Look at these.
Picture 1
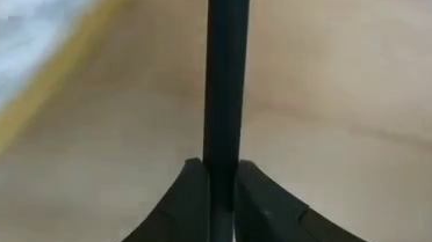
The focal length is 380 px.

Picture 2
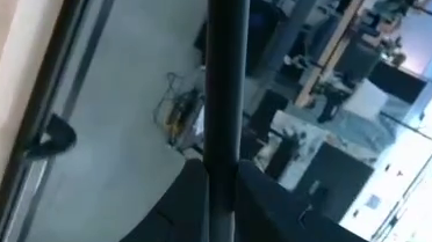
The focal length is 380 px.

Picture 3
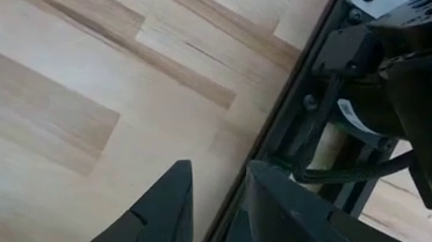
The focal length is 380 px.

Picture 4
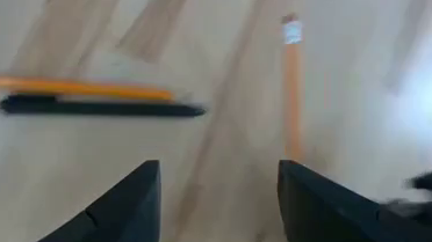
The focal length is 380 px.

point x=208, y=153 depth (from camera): 29.4 cm
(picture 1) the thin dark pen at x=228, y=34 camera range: 9.5 cm
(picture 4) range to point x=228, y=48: 30.3 cm
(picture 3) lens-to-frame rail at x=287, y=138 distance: 22.7 cm
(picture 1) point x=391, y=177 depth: 15.5 cm
